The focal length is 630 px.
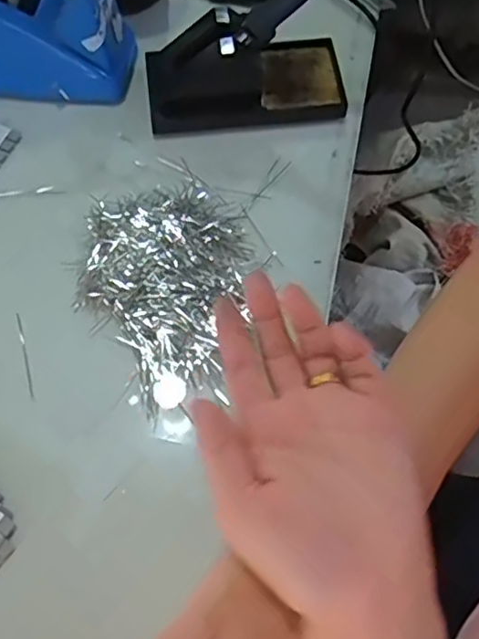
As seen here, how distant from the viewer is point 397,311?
823mm

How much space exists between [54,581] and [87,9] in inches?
15.28

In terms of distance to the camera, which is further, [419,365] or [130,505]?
[130,505]

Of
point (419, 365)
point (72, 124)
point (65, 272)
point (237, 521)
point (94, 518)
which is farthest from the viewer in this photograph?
point (72, 124)

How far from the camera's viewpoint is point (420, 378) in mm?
361

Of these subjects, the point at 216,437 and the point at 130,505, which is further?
the point at 130,505

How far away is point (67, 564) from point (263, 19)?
1.286 feet

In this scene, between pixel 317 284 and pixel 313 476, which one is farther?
pixel 317 284

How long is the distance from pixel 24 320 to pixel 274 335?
21.3cm

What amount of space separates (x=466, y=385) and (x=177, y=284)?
0.208 m

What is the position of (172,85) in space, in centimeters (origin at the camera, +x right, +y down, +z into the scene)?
(-5.4, -18.9, 50.3)

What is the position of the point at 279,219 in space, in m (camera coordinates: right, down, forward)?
(0.031, -0.077, 0.484)

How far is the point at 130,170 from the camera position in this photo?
0.489 m

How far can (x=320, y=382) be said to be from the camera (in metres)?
0.311

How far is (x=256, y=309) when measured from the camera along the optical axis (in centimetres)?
32.2

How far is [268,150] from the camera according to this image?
503mm

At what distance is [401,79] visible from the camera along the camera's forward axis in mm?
1362

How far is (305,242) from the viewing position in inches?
18.91

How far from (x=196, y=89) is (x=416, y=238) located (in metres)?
0.478

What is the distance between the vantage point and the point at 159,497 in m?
0.408

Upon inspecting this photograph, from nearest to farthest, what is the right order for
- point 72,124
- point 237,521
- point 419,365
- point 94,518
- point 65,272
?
point 237,521 → point 419,365 → point 94,518 → point 65,272 → point 72,124

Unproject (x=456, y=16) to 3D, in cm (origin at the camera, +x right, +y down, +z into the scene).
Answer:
(47.7, -66.4, 135.6)

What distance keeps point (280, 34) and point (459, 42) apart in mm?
1024
